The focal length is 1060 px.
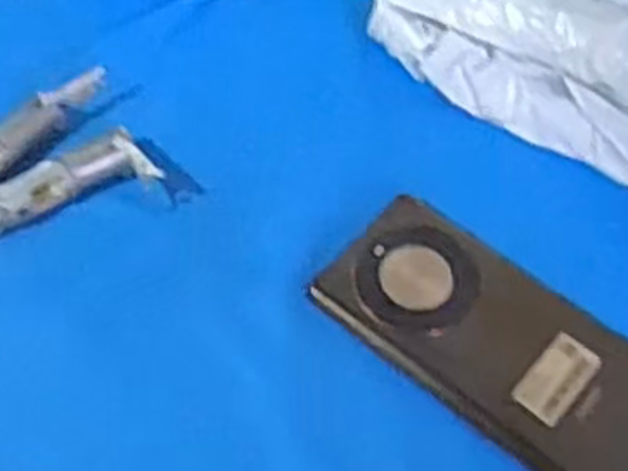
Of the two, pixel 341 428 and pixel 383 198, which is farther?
pixel 383 198

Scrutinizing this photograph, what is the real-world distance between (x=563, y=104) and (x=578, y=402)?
0.15m

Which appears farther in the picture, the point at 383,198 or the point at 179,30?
the point at 179,30

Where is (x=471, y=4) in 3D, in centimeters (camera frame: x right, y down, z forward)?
(7.9, -11.6, 52.8)

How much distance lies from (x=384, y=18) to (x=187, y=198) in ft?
0.46

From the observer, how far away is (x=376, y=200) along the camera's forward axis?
51.0 centimetres

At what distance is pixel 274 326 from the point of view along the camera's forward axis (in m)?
0.48

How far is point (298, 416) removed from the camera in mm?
463

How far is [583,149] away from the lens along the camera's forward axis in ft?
1.71

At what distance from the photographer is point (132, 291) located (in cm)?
48.7

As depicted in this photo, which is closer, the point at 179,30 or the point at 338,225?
the point at 338,225

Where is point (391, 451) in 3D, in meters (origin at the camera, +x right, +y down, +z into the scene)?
(0.033, 0.092, 0.457)

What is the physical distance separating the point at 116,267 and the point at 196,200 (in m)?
0.05

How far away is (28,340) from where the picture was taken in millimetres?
472

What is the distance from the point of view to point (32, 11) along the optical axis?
0.57m

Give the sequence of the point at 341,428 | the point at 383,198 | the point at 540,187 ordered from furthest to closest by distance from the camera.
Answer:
the point at 540,187
the point at 383,198
the point at 341,428

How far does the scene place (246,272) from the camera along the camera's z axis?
49.2 cm

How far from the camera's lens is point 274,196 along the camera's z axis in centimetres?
51.3

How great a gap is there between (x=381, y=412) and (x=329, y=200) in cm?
10.7

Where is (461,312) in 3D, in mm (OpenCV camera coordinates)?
(65, 34, 475)

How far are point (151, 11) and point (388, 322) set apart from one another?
222 mm

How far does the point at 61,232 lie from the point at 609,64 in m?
0.27

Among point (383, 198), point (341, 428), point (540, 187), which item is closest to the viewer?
point (341, 428)
